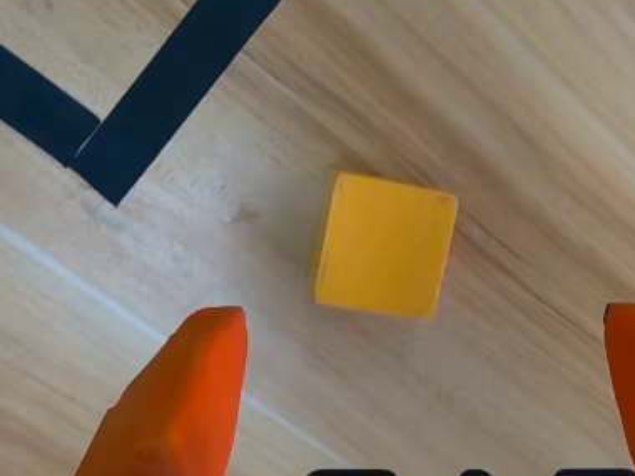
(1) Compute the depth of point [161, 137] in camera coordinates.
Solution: 23.1 centimetres
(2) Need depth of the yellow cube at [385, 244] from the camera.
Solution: 19.9 centimetres
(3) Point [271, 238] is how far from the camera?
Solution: 23.7 centimetres
